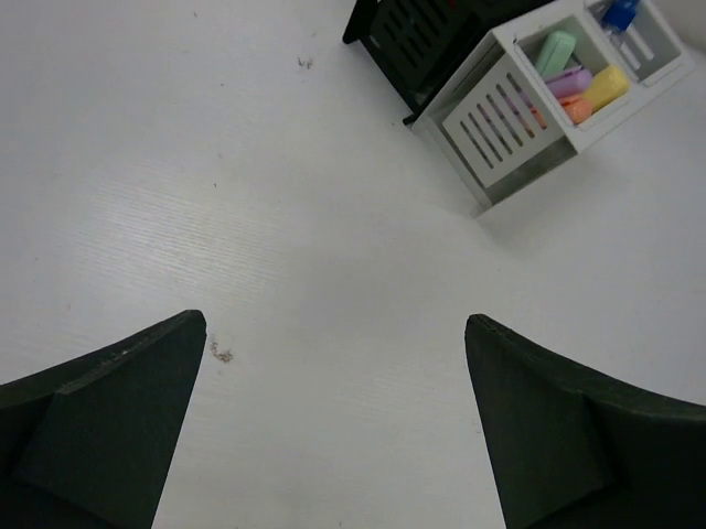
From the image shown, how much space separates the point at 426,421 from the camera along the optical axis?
34.0 centimetres

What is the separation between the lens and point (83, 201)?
0.305 m

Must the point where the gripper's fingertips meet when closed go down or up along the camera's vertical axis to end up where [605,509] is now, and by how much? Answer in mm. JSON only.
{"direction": "down", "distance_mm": 23}

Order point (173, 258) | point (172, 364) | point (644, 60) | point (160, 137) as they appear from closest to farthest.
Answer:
point (172, 364), point (173, 258), point (160, 137), point (644, 60)

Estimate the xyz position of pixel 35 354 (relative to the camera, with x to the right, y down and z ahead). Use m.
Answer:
(-0.200, 0.053, 0.272)

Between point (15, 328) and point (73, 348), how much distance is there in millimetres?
36

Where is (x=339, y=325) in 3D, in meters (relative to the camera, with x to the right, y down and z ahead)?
(-0.007, 0.043, 0.339)

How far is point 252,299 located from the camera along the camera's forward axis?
12.74 inches

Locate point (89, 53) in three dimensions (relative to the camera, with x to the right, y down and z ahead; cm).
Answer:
(-20.4, -17.2, 33.5)

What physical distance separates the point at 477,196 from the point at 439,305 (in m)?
0.117

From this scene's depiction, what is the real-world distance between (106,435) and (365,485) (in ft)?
0.857

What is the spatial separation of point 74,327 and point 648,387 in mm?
499

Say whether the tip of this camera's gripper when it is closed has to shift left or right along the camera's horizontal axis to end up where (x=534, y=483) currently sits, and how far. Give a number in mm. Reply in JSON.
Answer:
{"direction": "right", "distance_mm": 46}

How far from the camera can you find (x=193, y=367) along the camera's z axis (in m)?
0.140

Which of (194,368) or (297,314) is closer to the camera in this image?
(194,368)

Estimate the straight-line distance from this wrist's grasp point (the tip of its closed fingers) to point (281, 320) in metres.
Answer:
0.184

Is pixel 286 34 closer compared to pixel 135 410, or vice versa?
pixel 135 410

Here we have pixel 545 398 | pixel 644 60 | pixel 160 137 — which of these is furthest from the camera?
pixel 644 60

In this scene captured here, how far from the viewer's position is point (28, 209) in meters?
0.293

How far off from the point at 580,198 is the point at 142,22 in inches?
17.77

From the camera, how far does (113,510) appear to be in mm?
94

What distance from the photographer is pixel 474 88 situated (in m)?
0.341

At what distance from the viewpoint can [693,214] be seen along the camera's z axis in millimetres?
507

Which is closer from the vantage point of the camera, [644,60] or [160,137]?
[160,137]

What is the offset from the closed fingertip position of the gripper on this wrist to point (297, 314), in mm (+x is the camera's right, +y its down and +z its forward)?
(-34, 16, 182)

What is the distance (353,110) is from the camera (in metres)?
0.397

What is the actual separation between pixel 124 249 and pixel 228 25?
8.80 inches
